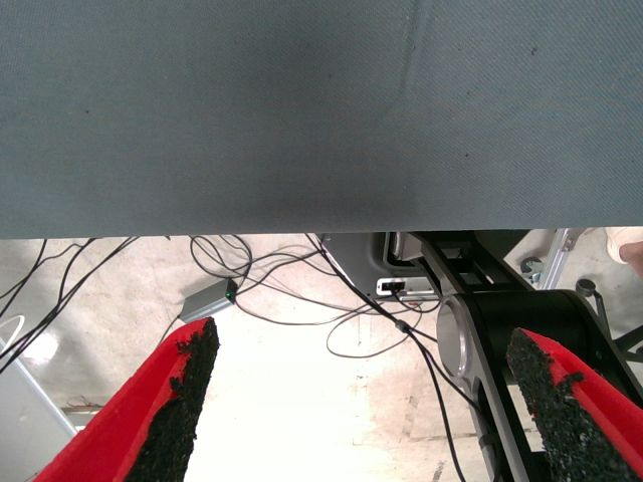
what's the gap in depth from the spot at pixel column 200, row 153 to the spot at pixel column 504, row 407
A: 24.0 cm
B: 187.4 cm
C: 94.5 cm
D: 47.6 cm
-> A
Estimate the distance from the camera to the spot at pixel column 364, row 149.
A: 36.7 cm
B: 3.7 cm
C: 7.9 cm
D: 17.0 cm
-> D
What's the distance to the spot at pixel column 314, row 100 from the camera position?
A: 15.6 cm
B: 33.1 cm
C: 70.3 cm
-> A
I want to know how far the spot at pixel column 2, row 140 is from the camera.
A: 15.9 cm
B: 34.1 cm
C: 10.8 cm
D: 23.3 cm
-> A
Which is nearer in depth, the spot at pixel column 462, row 166 or the spot at pixel column 148, row 458?
A: the spot at pixel column 462, row 166
B: the spot at pixel column 148, row 458
-> B
